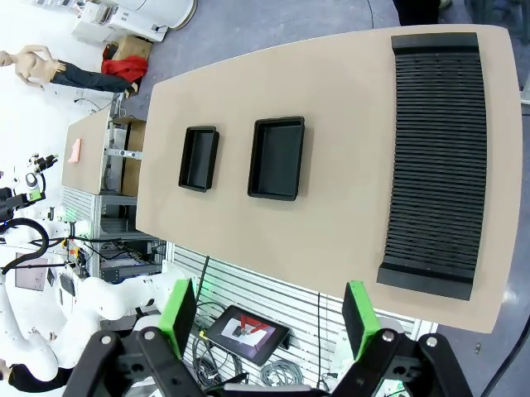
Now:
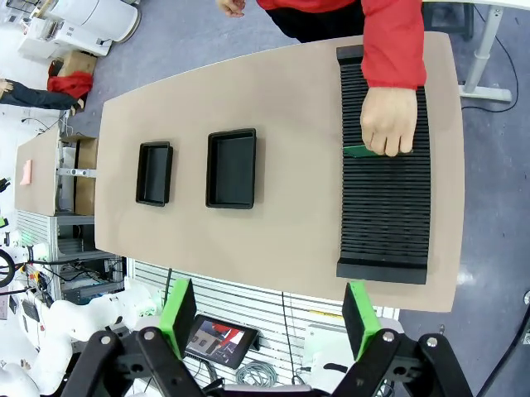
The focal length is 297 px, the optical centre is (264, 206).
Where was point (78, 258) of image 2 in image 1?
[120, 238]
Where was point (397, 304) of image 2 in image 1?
[436, 319]
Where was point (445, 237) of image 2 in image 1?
[496, 251]
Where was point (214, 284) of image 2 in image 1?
[250, 277]
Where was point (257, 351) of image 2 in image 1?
[286, 349]
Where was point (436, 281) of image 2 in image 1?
[481, 298]
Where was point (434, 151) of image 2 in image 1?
[491, 155]
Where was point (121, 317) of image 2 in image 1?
[153, 299]
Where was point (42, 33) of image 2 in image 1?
[96, 17]
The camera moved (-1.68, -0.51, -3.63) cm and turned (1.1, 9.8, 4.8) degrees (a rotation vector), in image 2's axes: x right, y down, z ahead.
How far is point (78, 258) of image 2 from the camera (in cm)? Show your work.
In image 1: (120, 238)
Lens distortion: too large to triangulate
Depth by eye ≈ 179.4 cm
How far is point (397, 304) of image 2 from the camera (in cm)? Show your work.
In image 1: (436, 319)
Lens distortion: too large to triangulate
Depth by eye ≈ 55.1 cm
